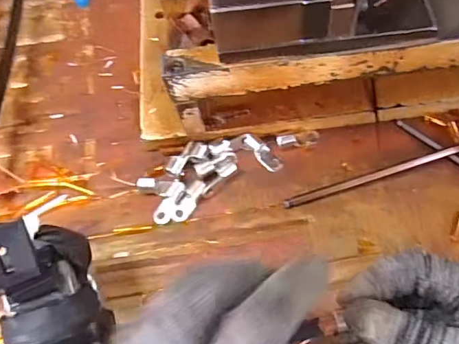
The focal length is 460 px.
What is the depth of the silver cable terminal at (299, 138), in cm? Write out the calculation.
Opposite edges: (275, 142), (318, 138)
True size ≈ 3.2 cm
Size in pixels = √((318 − 275)² + (142 − 138)²) = 43 px
Distance = focal length × true size / size in pixels = 460 × 3.2 / 43 = 34.2 cm
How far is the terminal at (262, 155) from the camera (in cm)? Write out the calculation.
Opposite edges: (243, 135), (280, 169)
True size ≈ 3.7 cm
Size in pixels = √((280 − 243)² + (169 − 135)²) = 50 px
Distance = focal length × true size / size in pixels = 460 × 3.7 / 50 = 34.0 cm
